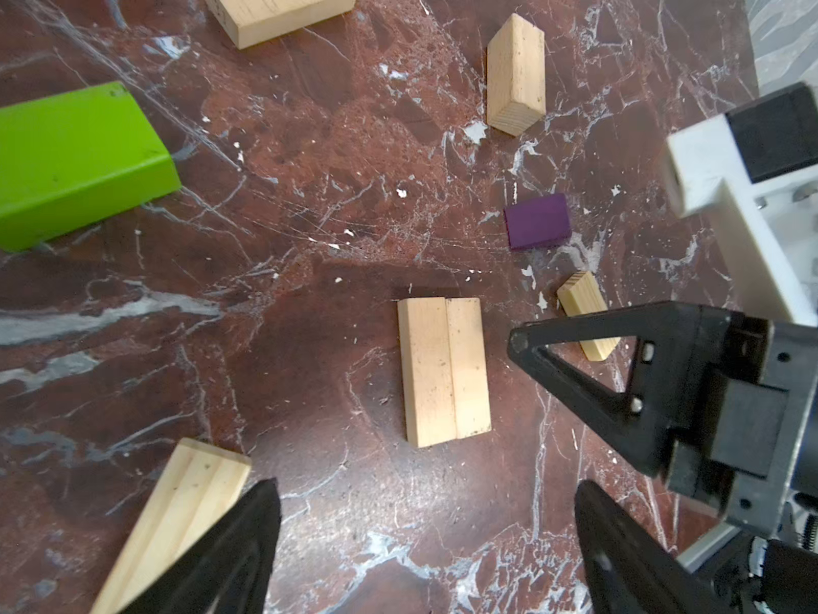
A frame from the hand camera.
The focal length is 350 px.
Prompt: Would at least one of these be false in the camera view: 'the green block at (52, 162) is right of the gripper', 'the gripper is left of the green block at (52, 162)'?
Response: yes

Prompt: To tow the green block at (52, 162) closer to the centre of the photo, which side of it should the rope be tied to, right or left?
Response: right

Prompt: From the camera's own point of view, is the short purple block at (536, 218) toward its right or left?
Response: right

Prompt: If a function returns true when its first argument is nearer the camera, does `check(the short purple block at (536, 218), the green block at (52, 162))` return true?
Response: no

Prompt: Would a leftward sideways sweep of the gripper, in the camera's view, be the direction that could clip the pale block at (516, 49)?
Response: no

